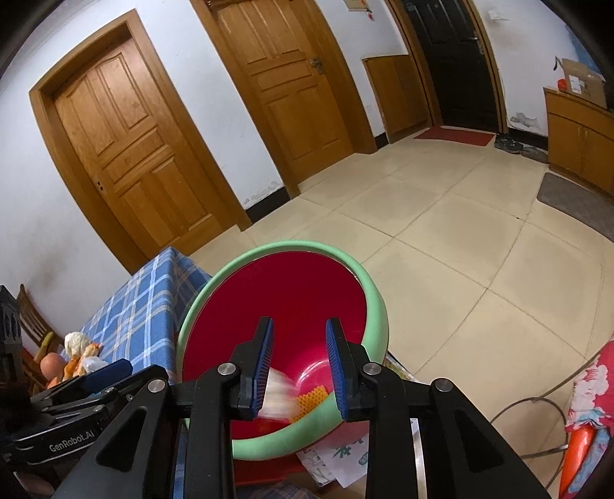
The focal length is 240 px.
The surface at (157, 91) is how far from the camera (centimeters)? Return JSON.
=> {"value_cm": 111}
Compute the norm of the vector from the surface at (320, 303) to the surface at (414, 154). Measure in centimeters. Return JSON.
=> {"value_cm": 183}
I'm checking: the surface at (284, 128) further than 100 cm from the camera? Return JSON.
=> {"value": true}
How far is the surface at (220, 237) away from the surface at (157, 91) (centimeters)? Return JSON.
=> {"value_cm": 128}
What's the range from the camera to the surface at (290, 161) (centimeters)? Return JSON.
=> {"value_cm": 186}
